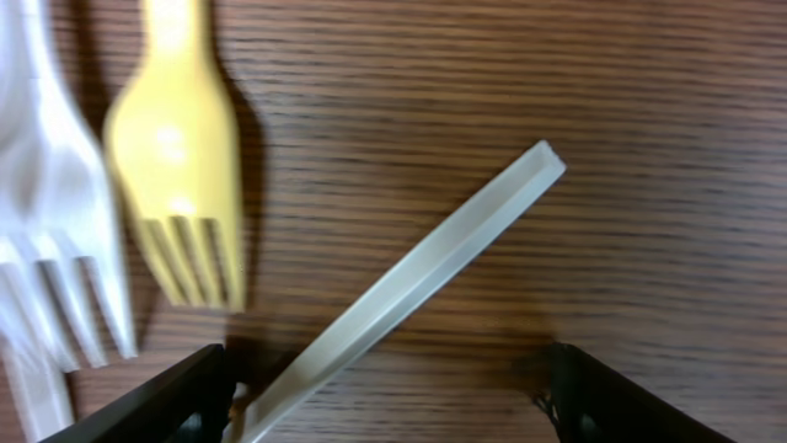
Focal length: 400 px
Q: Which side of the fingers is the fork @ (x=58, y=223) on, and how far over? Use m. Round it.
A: left by 0.07 meters
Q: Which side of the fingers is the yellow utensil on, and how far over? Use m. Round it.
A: left by 0.04 meters
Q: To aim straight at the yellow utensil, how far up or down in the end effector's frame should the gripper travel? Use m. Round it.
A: up by 0.05 meters
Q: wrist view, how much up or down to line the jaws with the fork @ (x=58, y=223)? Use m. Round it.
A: up by 0.04 meters
